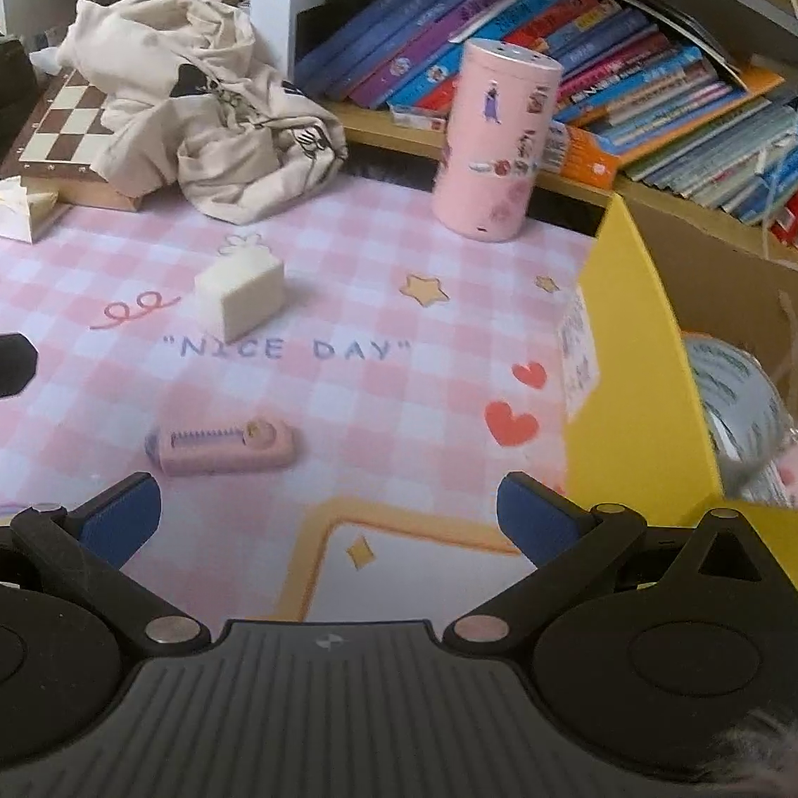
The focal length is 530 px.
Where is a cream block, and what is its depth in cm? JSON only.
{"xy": [242, 293], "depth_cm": 31.4}
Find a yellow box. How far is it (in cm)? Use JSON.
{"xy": [636, 426], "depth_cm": 20.8}
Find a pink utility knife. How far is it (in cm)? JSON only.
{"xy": [222, 443], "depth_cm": 26.3}
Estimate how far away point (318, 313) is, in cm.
36.0
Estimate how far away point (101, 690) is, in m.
0.043
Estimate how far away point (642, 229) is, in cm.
28.8
